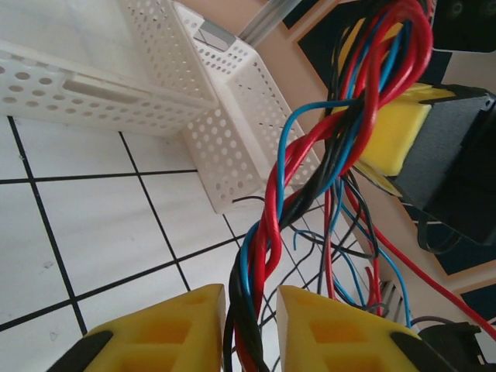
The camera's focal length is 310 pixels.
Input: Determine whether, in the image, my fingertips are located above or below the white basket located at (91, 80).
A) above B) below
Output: B
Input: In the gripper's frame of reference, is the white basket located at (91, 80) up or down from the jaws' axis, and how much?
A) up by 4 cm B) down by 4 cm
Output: A
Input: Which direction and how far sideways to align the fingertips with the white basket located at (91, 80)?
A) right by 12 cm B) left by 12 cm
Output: B
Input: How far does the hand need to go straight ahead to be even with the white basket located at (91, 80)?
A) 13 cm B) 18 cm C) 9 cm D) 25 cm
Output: B
